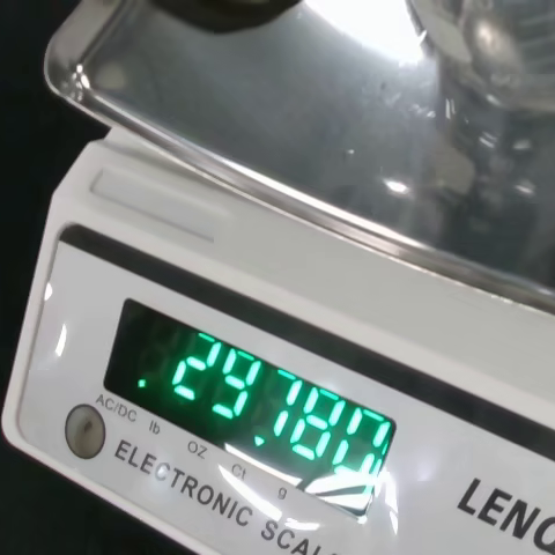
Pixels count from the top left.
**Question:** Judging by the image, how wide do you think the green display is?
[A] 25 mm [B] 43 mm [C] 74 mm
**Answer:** A

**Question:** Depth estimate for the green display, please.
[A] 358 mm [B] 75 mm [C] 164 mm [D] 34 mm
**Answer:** C

